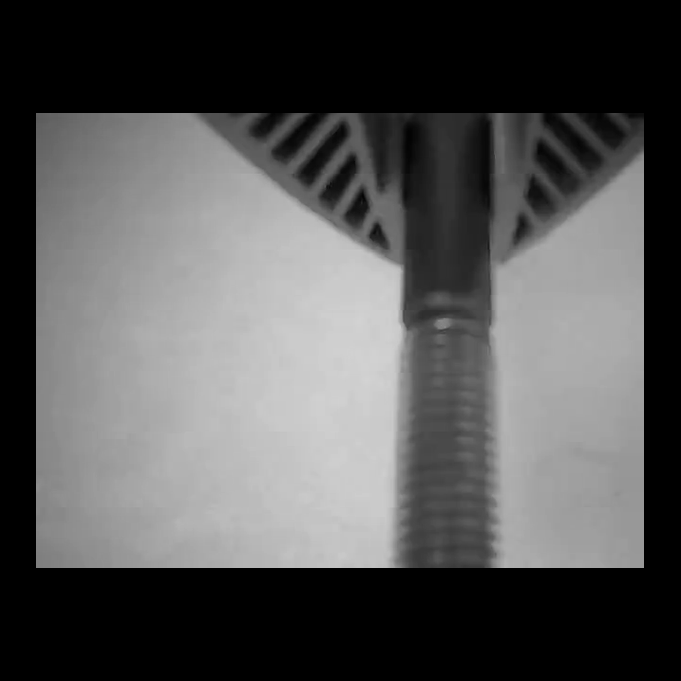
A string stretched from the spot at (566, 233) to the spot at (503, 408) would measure 79 millimeters.
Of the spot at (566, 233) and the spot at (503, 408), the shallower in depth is the spot at (566, 233).
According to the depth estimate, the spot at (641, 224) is 158 millimeters from the camera.
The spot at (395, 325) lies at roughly 181 millimeters from the camera.
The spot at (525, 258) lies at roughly 166 millimeters from the camera.
